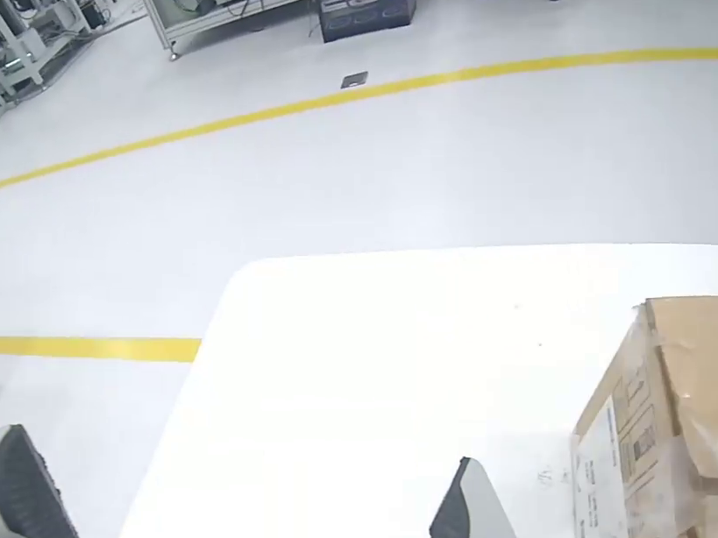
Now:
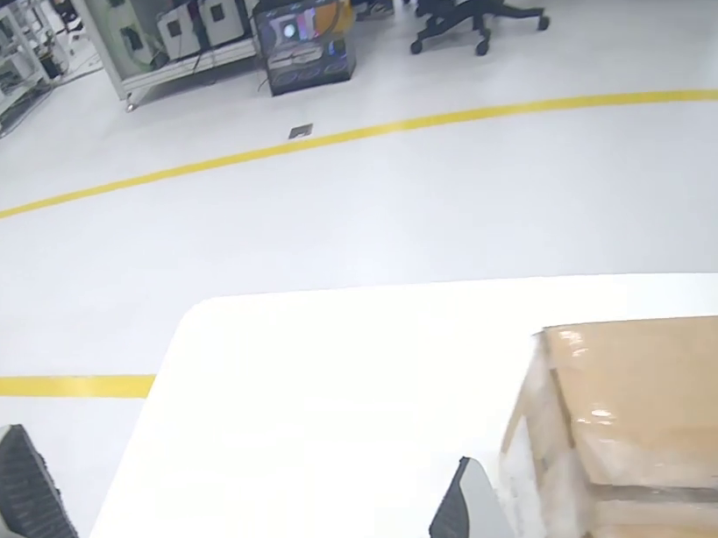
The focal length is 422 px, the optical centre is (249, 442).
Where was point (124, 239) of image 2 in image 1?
[166, 197]
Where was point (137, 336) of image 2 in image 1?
[177, 298]
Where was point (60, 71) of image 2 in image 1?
[102, 20]
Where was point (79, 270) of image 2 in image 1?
[120, 229]
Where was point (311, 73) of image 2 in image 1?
[367, 16]
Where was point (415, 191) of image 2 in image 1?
[478, 146]
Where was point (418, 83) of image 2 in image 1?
[484, 29]
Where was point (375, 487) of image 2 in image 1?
[433, 464]
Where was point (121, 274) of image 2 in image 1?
[162, 234]
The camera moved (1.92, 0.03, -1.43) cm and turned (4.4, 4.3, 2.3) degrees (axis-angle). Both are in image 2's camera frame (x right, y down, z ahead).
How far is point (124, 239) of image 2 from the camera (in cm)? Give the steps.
In image 1: (166, 197)
Lens distortion: small
Corrected for the turn = (166, 197) rotated by (-4.4, -4.3, -2.3) degrees = (128, 239)
Disparity in x = 128 - 124 = 4 px, too small to triangulate
Estimated depth ~ 203.1 cm
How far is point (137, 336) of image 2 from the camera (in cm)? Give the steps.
In image 1: (177, 298)
Lens distortion: small
Corrected for the turn = (177, 298) rotated by (-4.4, -4.3, -2.3) degrees = (141, 335)
Disparity in x = 141 - 137 = 4 px, too small to triangulate
Estimated depth ~ 163.1 cm
